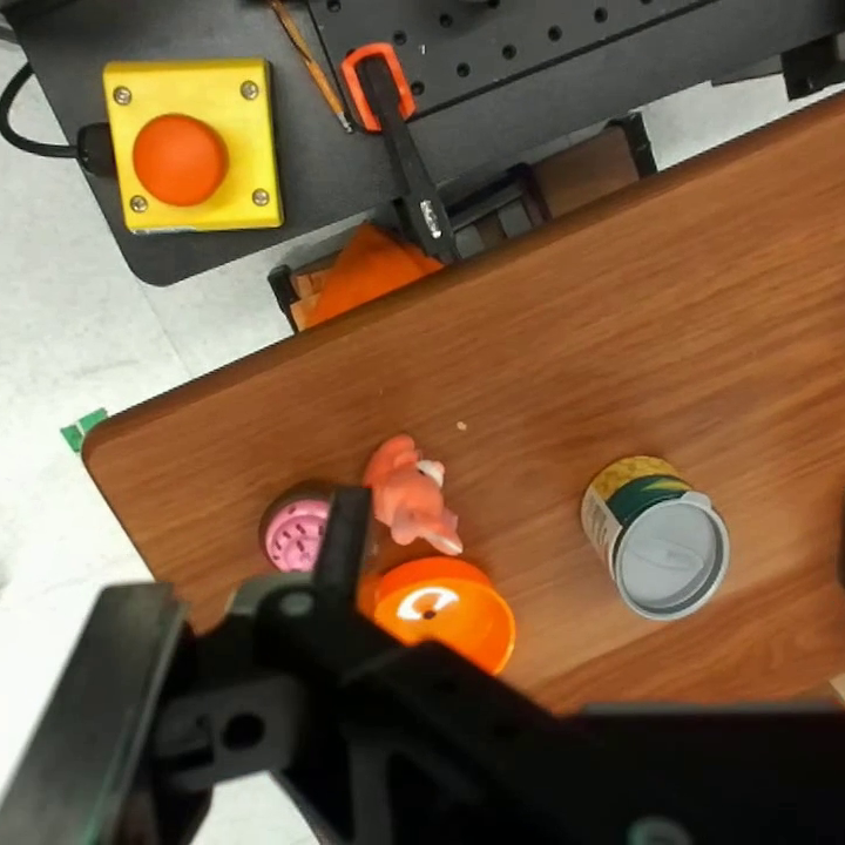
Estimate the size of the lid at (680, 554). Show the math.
Real span ≈ 6.5 cm
Edge pixels: (618, 586), (727, 531)
Span in pixels = √((727 - 618)² + (586 - 531)²) = 122 px
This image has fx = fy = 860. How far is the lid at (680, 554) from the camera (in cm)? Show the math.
Depth = focal length · real span / span in pixels = 860 · 6.5 / 122 = 45.8 cm
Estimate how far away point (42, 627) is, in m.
1.352
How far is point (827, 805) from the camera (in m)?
0.083
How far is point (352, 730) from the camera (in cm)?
9.5
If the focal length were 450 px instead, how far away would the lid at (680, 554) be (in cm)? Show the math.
Depth = focal length · real span / span in pixels = 450 · 6.5 / 122 = 24.0 cm
